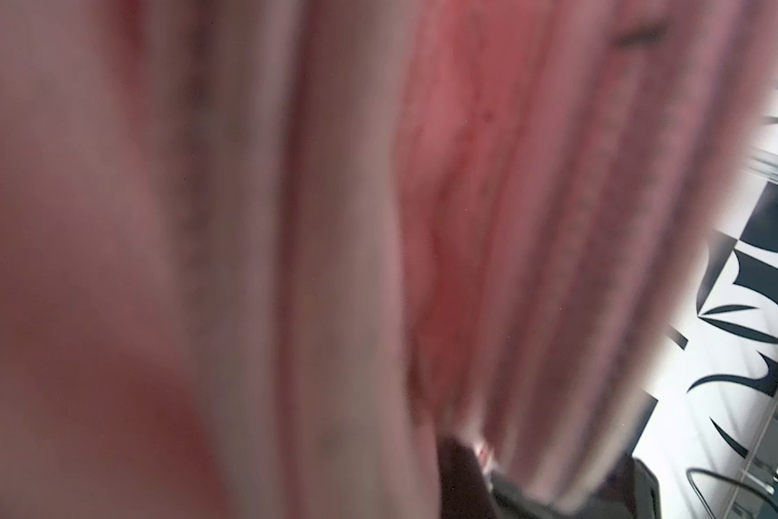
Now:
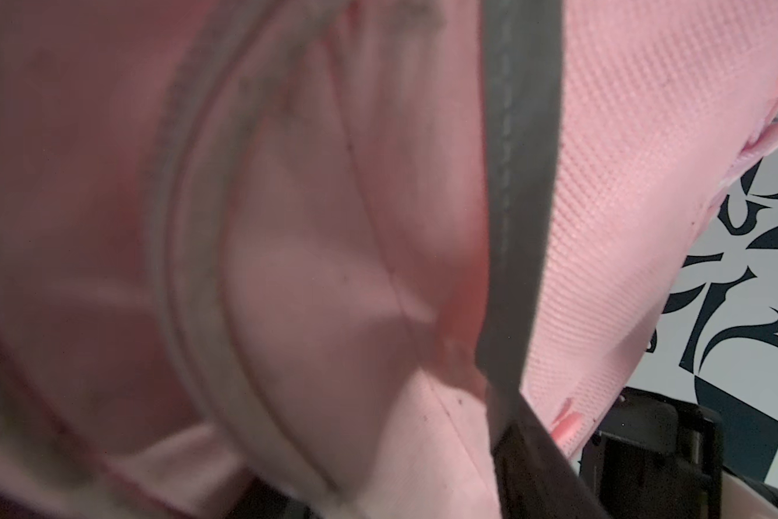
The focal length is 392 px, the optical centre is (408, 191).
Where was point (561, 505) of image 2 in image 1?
on the gripper
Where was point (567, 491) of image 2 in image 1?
on the gripper
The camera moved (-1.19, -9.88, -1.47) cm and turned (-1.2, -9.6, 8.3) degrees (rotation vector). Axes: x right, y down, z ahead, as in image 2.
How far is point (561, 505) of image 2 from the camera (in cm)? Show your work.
Match in image 1: it moves with the camera, so can't triangulate
Depth by eye ≈ 6.3 cm
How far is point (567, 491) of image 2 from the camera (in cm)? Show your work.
Match in image 1: it moves with the camera, so can't triangulate
Depth by eye ≈ 6.5 cm
